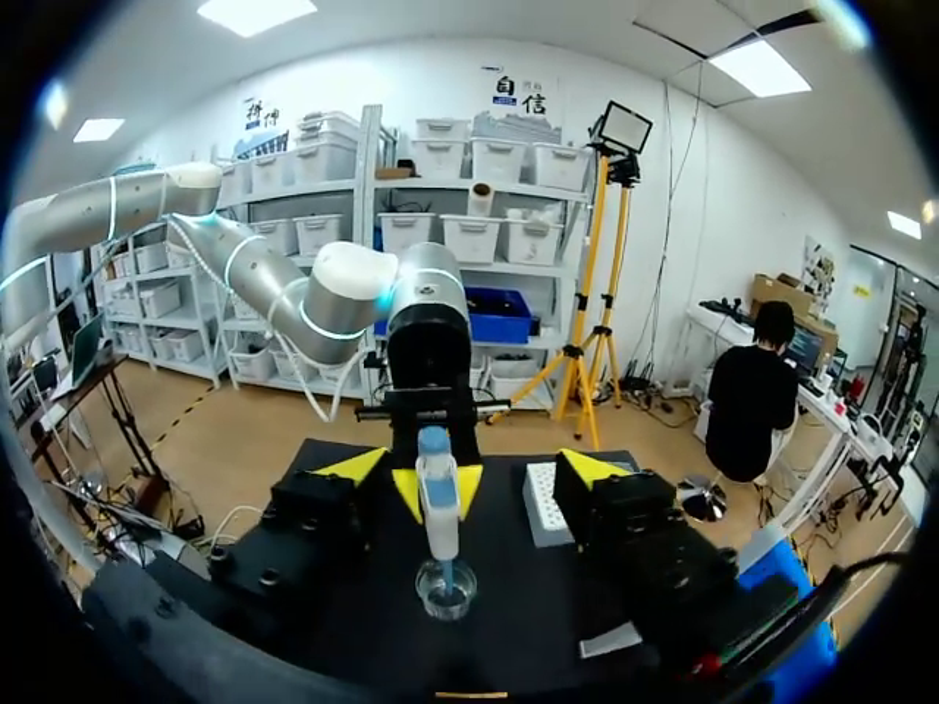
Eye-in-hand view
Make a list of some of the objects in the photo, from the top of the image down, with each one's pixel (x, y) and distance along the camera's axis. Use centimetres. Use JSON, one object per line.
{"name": "white plastic storage bin", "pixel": [455, 129], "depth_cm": 134.9}
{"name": "white plastic storage bin", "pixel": [329, 157], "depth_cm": 130.6}
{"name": "white plastic storage bin", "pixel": [433, 159], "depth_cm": 139.7}
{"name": "white plastic storage bin", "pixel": [495, 162], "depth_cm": 137.1}
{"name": "white plastic storage bin", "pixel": [562, 167], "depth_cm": 133.4}
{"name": "white plastic storage bin", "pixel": [269, 173], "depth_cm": 130.0}
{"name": "white plastic storage bin", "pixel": [399, 230], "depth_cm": 148.7}
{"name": "white plastic storage bin", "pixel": [313, 232], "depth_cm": 145.6}
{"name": "white plastic storage bin", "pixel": [282, 235], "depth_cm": 147.4}
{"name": "white plastic storage bin", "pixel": [470, 238], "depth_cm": 141.1}
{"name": "white plastic storage bin", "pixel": [528, 242], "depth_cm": 148.4}
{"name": "white plastic storage bin", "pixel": [257, 365], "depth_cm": 169.9}

